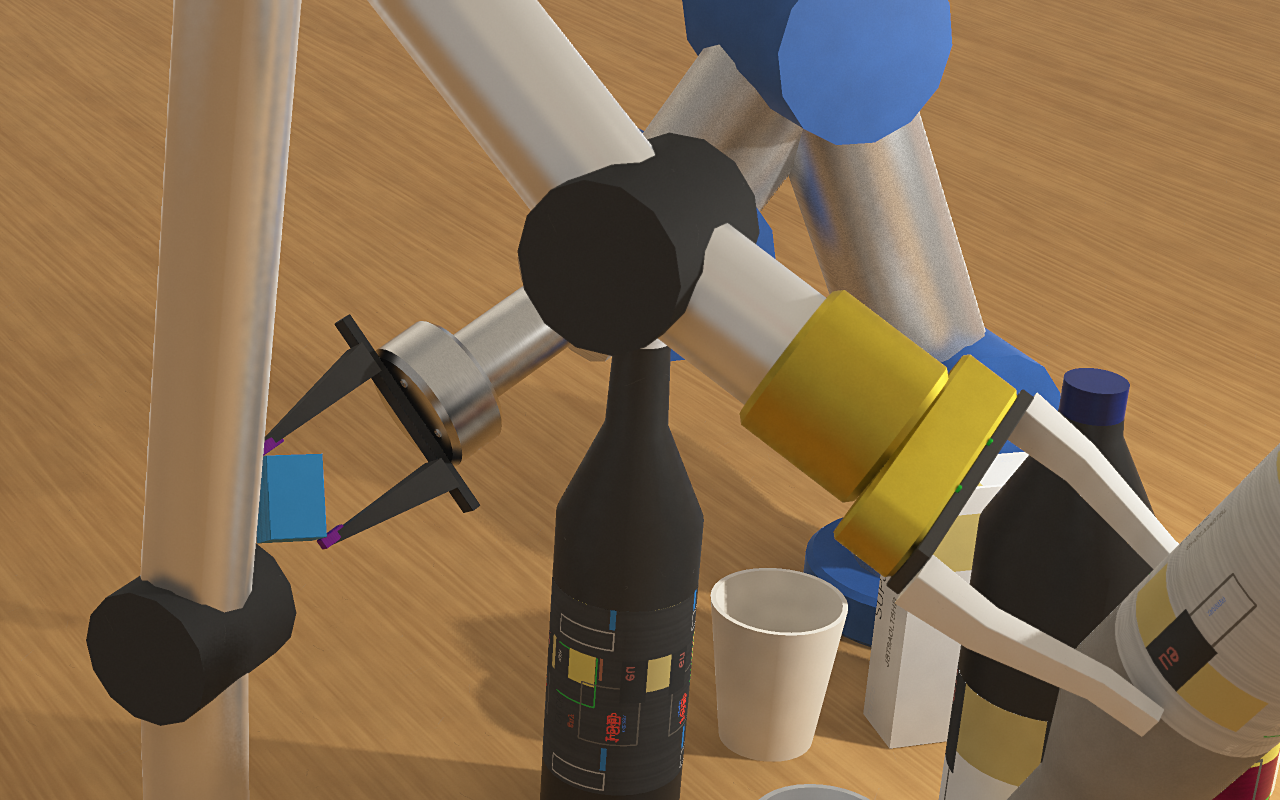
> In this picture, how far from the camera is the cup located at (770, 664)?
1.23 m.
> Of point (960, 32) and the bottle located at (623, 601), is the latter farther from the camera? Answer yes or no.
No.
> Can you tell how far the block located at (291, 499) is from the camera?
1.21 m.
